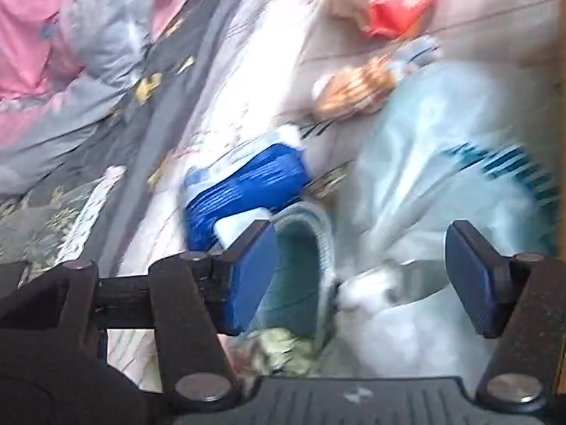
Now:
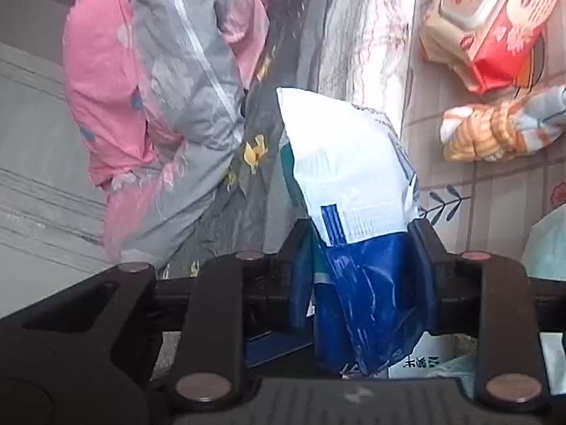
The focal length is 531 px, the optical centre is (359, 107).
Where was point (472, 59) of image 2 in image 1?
[370, 4]
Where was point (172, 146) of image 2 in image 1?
[67, 79]
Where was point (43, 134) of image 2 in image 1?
out of view
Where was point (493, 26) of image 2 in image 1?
out of view
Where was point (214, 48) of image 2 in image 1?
out of view
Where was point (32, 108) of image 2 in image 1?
out of view
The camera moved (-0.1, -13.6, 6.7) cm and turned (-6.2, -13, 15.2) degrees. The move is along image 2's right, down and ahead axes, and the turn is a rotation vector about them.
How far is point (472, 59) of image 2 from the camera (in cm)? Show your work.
In image 1: (370, 4)
Lens distortion: small
With the camera's turn undone = (370, 4) rotated by (6.2, 13, -15.2) degrees = (457, -76)
Disparity in y = -76 - 59 = -135 px
Pixels from centre = -76 - 107 = -183 px
Depth = (focal length * move down - pixels from centre * move ahead) / disparity = (531 * (-13.6) - (-183) * 6.7) / (-135) = (-7221.6 - (-1226.1)) / (-135) = -5995.5 / (-135) = 44.4 cm
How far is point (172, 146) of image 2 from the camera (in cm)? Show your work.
In image 1: (67, 79)
Lens distortion: too large to triangulate
Estimated depth ≈ 118.2 cm
